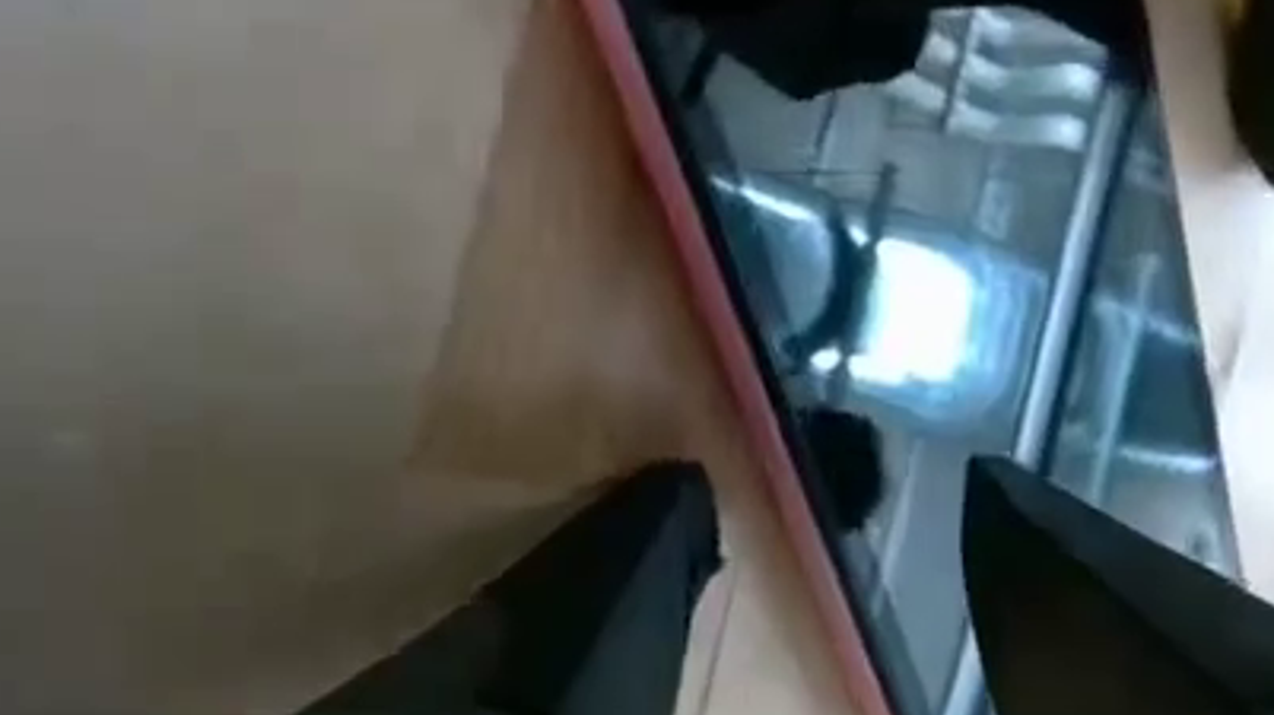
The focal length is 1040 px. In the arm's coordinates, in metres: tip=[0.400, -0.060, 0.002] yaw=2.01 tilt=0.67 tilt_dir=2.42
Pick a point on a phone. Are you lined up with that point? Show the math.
Phone: at (948, 243)
Spot straight below the gripper: (837, 508)
Gap right in the picture ≈ 0.015 m
Gap up in the picture ≈ 0.028 m
Picture right, in the arm's axes = (cos(yaw), sin(yaw)) = (cos(2.01), sin(2.01)) = (-0.425, 0.905)
Picture up, in the arm's axes = (-sin(yaw), cos(yaw)) = (-0.905, -0.425)
Move = gap right · picture right + gap up · picture up = 0.015 · (-0.425, 0.905) + 0.028 · (-0.905, -0.425) = (-0.032, 0.002) m
New position = tip + move = (0.400, -0.060) + (-0.032, 0.002) = (0.368, -0.058) m
Distance to move = √((-0.032)² + 0.002²) = 0.032 m
Lined up (within 0.02 m)? 0.032 ≥ 0.02, so no
